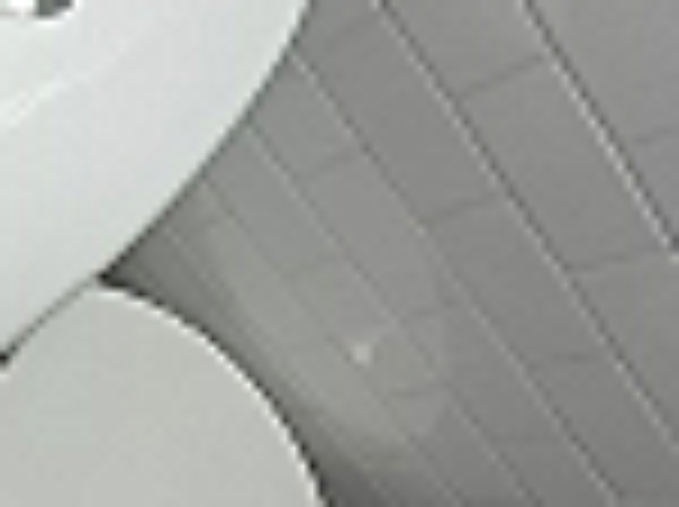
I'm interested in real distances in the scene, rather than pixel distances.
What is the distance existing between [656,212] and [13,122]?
0.420m

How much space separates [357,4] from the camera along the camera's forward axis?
0.539 meters

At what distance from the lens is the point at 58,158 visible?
11.19 inches

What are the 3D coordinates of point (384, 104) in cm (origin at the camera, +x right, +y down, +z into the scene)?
(3.0, -10.5, 58.0)

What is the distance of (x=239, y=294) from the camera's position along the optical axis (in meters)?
0.772

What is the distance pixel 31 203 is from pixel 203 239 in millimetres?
473

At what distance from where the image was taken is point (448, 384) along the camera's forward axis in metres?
0.731

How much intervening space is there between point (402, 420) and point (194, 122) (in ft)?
1.691

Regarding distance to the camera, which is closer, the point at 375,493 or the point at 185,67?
the point at 185,67

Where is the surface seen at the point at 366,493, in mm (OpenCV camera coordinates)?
(28, 265, 897)

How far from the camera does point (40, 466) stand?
0.619 m

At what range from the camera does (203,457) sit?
2.413 feet

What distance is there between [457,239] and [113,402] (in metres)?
0.320

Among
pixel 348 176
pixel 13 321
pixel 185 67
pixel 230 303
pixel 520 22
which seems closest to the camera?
pixel 13 321

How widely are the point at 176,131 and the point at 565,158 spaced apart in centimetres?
30.8

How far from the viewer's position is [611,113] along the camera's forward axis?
0.520 m

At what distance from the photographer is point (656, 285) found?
0.582m

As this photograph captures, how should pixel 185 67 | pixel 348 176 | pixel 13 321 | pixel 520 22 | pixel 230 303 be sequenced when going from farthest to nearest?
pixel 230 303
pixel 348 176
pixel 520 22
pixel 185 67
pixel 13 321

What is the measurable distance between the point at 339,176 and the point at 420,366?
20.1 cm

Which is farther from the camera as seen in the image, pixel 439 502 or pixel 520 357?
pixel 439 502

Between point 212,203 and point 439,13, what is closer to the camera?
point 439,13

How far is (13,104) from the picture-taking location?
0.899 feet

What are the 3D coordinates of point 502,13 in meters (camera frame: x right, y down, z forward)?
(0.097, -0.145, 0.506)
